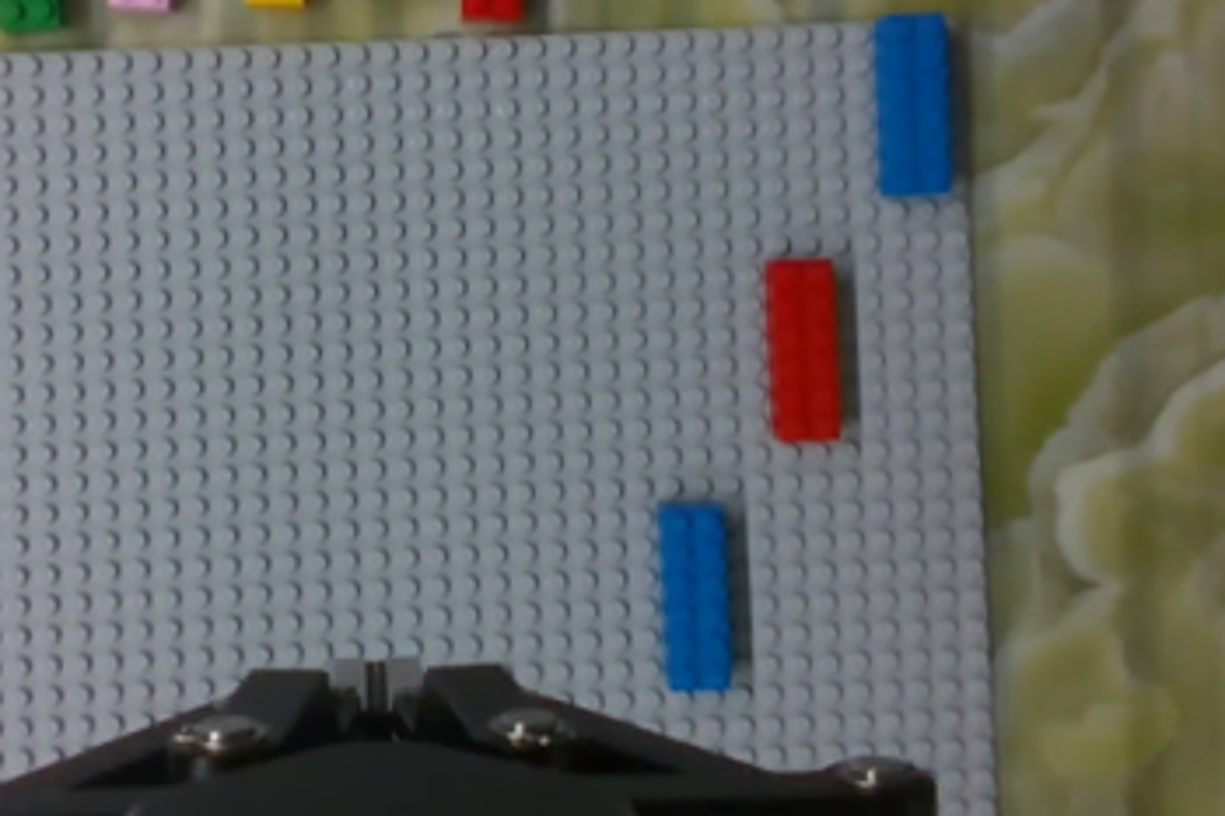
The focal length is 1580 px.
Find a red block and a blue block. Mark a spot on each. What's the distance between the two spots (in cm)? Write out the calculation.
Red block: at (799, 348), depth ~ 41.0 cm
Blue block: at (694, 597), depth ~ 40.8 cm
Gap in the image plane ~ 7.0 cm
Depth gap = 41.0 - 40.8 = 0.2 cm
Distance = sqrt(gap in the image plane**2 + depth gap**2) = sqrt(7.0**2 + 0.2**2) = 7.0 cm
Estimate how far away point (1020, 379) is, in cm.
42.5
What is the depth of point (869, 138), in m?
0.421
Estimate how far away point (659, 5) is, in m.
0.425
